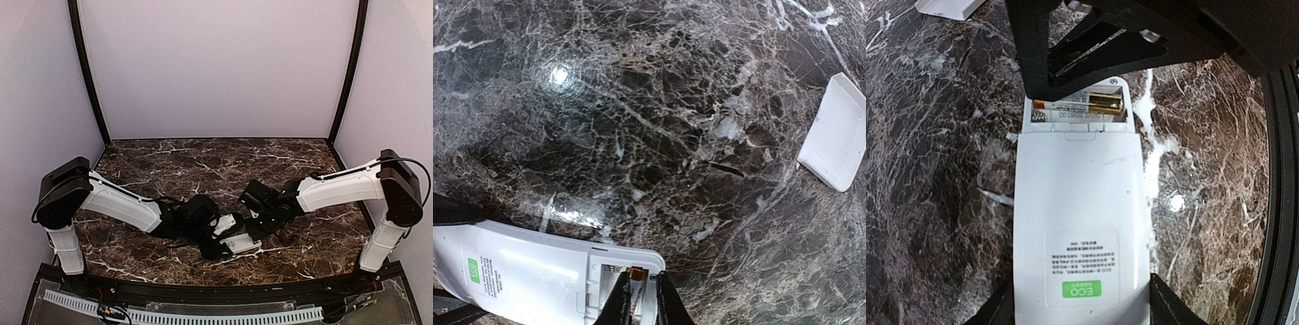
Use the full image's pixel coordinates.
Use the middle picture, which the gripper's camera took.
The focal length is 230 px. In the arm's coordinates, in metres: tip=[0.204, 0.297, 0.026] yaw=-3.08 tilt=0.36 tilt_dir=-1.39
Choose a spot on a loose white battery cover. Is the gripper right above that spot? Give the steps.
Loose white battery cover: pixel (836, 132)
Spot straight below the gripper: (645, 263)
Error right in the image ≈ 0.100 m
Error up in the image ≈ 0.067 m
Image right, in the arm's axes = (cos(yaw), sin(yaw)) = (cos(-3.08), sin(-3.08)) = (-0.998, -0.062)
Image up, in the arm's axes = (-sin(yaw), cos(yaw)) = (0.062, -0.998)
Move = error right · image right + error up · image up = 0.100 · (-0.998, -0.062) + 0.067 · (0.062, -0.998) = (-0.096, -0.073) m
Goal = tip + move = (0.204, 0.297) + (-0.096, -0.073) = (0.108, 0.224) m
Length of the move = √((-0.096)² + (-0.073)²) = 0.121 m
Lined up (within 0.02 m)? 0.121 ≥ 0.02, so no
